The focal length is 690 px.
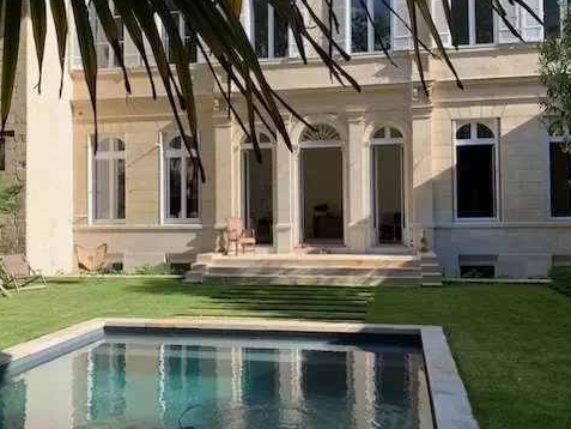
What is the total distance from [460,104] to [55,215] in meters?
9.03

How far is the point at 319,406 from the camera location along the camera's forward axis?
225 inches

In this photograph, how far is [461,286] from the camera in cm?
1223

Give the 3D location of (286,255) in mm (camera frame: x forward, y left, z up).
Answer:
(13875, -23, -830)

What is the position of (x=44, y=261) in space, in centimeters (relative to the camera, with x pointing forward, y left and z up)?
(1475, 517, -101)

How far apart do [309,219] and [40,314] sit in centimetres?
1067

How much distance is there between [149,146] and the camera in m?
15.4

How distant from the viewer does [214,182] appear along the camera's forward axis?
1506 centimetres

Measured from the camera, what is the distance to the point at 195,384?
6.59 m

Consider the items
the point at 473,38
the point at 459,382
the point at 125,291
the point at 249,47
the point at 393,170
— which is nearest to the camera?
the point at 249,47

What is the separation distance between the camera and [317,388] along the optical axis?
6.31m

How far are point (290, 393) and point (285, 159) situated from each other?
29.3 feet

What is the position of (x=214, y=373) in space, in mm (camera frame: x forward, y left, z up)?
(6973, 713, -1599)

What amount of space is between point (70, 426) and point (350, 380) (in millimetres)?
2616

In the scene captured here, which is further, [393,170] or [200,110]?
[393,170]

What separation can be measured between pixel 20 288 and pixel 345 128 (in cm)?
713

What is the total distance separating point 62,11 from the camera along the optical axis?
149 cm

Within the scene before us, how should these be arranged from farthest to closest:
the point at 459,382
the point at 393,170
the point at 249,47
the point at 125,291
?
the point at 393,170, the point at 125,291, the point at 459,382, the point at 249,47

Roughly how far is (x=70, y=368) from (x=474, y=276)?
8963 millimetres

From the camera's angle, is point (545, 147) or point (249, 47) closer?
point (249, 47)

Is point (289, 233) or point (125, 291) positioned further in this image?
point (289, 233)

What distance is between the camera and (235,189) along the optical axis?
15.0m

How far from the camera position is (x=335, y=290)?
470 inches
